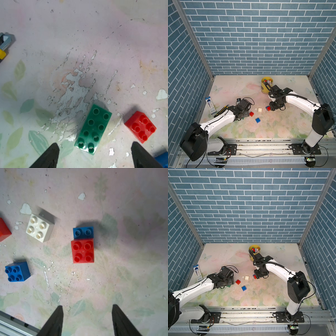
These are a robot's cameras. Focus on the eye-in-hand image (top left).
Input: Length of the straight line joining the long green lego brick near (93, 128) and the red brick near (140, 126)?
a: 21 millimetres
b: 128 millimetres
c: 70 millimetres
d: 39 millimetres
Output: c
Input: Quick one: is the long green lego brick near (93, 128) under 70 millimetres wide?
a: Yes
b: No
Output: a
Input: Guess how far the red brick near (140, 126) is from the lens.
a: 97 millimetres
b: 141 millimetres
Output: b
